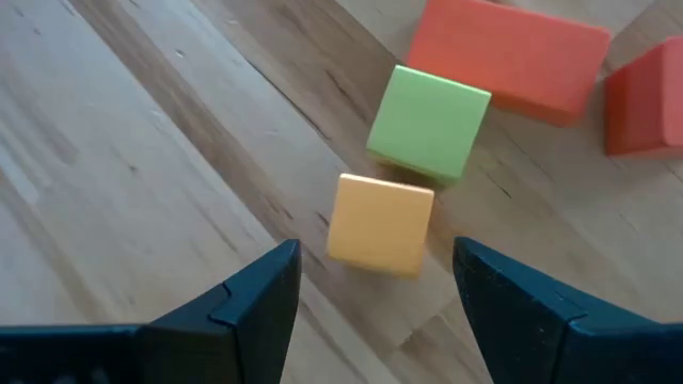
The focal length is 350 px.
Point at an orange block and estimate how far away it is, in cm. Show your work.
Pixel: (515, 52)
Endpoints: (417, 27), (594, 80)
Apparent span = √((594 - 417)² + (80 - 27)²) = 185 px
Physical span ≈ 6.0 cm
Depth = focal length · physical span / apparent span = 350 · 6.0 / 185 = 11.4 cm
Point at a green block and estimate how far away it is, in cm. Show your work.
Pixel: (432, 108)
Endpoints: (381, 106), (473, 139)
Apparent span = √((473 - 381)² + (139 - 106)²) = 98 px
Physical span ≈ 3.0 cm
Depth = focal length · physical span / apparent span = 350 · 3.0 / 98 = 10.7 cm
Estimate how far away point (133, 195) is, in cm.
16.4
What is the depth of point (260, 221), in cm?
15.1
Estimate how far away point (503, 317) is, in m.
0.077
